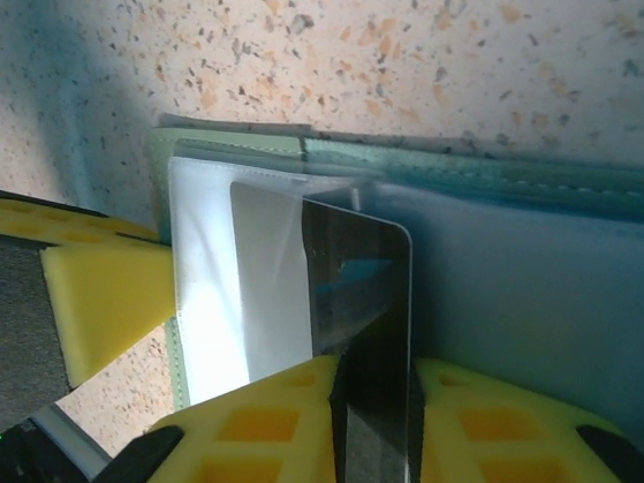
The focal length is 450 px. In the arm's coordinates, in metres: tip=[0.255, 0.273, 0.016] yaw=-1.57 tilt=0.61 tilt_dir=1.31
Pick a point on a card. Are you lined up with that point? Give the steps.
Card: at (358, 310)
Going straight down, the gripper lands at: (377, 378)
Offset right in the picture ≈ -0.004 m
Offset up in the picture ≈ 0.015 m
Picture right, in the arm's axes = (cos(yaw), sin(yaw)) = (cos(-1.57), sin(-1.57)) = (0.001, -1.000)
Picture up, in the arm's axes = (-sin(yaw), cos(yaw)) = (1.000, 0.001)
Move = offset right * picture right + offset up * picture up = -0.004 * (0.001, -1.000) + 0.015 * (1.000, 0.001) = (0.015, 0.004) m
Goal = tip + move = (0.255, 0.273) + (0.015, 0.004) = (0.270, 0.277) m
Distance to move = sqrt(0.015^2 + 0.004^2) = 0.016 m
Lined up (within 0.02 m)? 0.016 < 0.02, so yes
